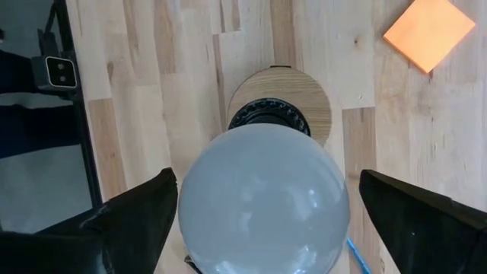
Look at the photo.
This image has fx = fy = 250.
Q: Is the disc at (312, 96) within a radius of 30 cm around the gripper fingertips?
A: yes
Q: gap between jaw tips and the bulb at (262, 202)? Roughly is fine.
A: about 3 cm
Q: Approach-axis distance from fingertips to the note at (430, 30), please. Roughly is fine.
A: about 24 cm
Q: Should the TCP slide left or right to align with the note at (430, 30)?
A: right
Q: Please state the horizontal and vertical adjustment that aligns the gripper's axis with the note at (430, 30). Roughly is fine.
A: 22 cm right, 7 cm up
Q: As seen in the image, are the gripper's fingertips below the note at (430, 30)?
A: yes
